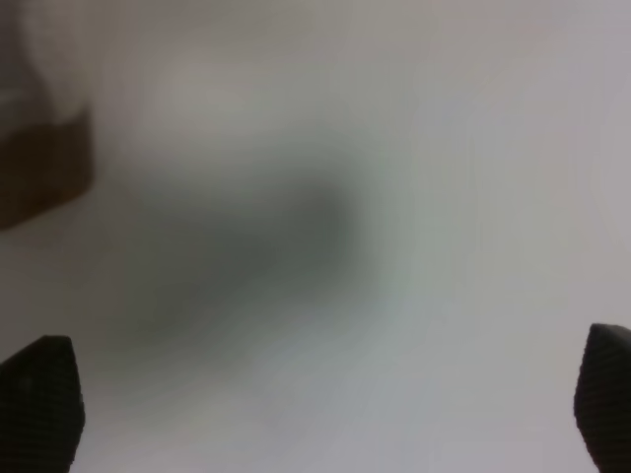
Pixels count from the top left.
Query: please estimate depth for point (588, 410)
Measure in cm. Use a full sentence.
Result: Point (588, 410) lies at roughly 11.9cm from the camera.
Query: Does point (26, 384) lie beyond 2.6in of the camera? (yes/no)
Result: Yes
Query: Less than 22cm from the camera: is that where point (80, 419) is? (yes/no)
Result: Yes
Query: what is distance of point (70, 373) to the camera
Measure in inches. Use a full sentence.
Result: Point (70, 373) has a depth from the camera of 4.6in.
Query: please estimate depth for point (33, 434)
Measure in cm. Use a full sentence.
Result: Along the camera's viewing axis, point (33, 434) is 10.1cm out.
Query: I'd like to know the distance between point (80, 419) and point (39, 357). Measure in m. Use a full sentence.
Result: The segment joining point (80, 419) and point (39, 357) has a length of 0.020m.
